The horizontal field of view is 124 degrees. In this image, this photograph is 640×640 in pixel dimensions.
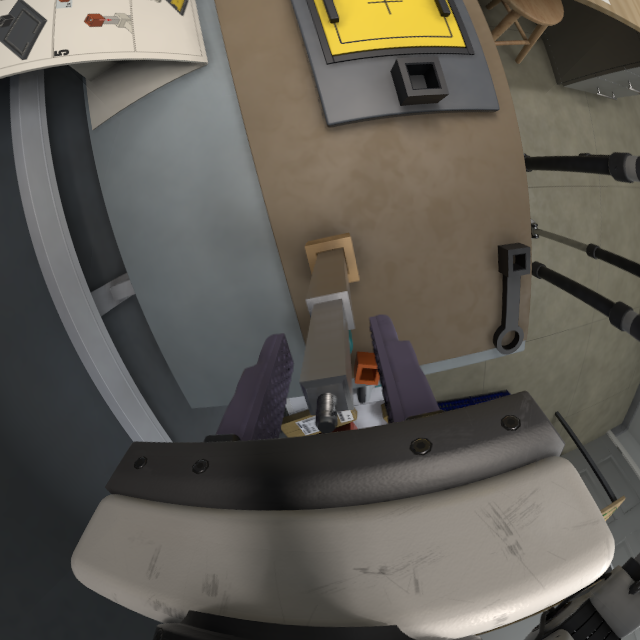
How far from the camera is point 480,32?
192 millimetres

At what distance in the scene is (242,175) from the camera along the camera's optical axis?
0.987 feet

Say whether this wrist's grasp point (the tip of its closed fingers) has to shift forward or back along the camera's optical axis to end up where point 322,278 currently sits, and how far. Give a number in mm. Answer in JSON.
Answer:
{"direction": "forward", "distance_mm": 62}

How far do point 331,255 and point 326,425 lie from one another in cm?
20.6

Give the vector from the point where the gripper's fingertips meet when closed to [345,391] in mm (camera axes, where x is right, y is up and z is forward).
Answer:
(5, -16, -43)

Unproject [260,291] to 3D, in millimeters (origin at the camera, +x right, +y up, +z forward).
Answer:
(-74, 35, 361)

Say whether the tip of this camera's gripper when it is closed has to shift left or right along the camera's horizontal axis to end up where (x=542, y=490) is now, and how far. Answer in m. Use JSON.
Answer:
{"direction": "right", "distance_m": 0.033}

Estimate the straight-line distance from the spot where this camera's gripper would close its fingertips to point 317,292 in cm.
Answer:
4.6

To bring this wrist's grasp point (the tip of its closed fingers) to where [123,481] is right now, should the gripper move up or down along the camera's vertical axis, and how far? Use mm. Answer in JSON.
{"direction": "down", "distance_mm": 31}

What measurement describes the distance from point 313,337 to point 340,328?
1.4 cm

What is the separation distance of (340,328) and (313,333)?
1.4 cm

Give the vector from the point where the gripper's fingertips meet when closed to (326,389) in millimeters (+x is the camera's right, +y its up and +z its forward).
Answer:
(-3, -15, -43)

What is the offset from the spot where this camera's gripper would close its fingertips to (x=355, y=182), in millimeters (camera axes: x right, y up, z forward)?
(33, 159, 140)

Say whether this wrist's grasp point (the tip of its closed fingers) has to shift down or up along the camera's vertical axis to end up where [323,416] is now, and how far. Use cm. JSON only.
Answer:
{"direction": "down", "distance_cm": 2.2}

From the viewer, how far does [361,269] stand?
1.094 ft

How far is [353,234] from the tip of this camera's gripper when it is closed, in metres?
0.198

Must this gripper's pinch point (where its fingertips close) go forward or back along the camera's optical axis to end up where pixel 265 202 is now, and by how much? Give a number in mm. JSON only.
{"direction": "forward", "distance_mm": 153}

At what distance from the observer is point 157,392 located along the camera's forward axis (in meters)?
0.478

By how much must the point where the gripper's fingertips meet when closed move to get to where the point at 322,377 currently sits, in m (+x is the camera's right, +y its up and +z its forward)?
(-0.004, -0.011, -0.042)

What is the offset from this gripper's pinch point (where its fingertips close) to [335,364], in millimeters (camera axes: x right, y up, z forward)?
(1, -7, -36)
